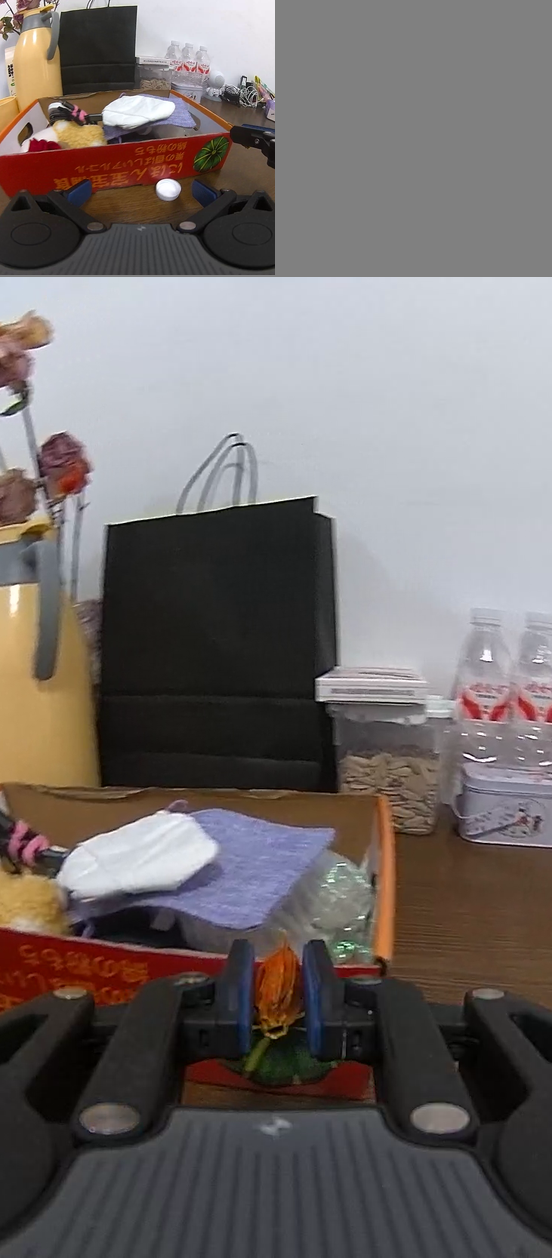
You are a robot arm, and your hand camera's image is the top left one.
Query: Estimate the camera's range to the red cardboard box at pixel 109,165. A rough figure will do.
Result: 160 mm
Query: Report the depth value at the spot at pixel 191,94. A rough figure will do.
Result: 520 mm
Query: Tell me which of the spot at pixel 88,104 and the spot at pixel 137,154 is more distant from the lens.
Result: the spot at pixel 88,104
